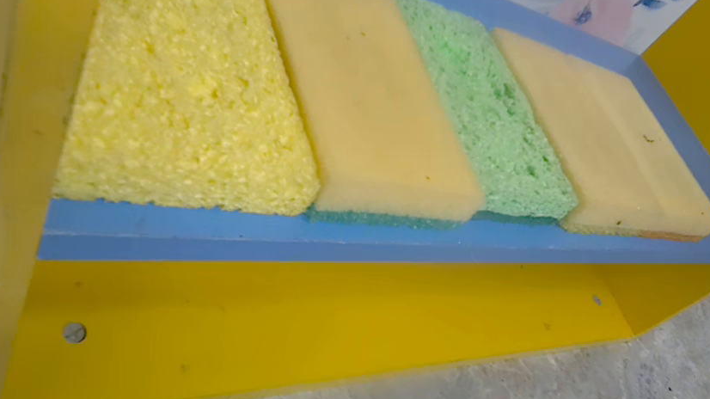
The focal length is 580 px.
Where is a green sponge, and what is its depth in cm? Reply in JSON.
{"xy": [506, 146], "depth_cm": 25.7}
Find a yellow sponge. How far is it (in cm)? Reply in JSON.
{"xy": [639, 189], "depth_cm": 30.6}
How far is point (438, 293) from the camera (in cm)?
41.3
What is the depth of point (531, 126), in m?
0.280
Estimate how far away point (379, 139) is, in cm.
20.2
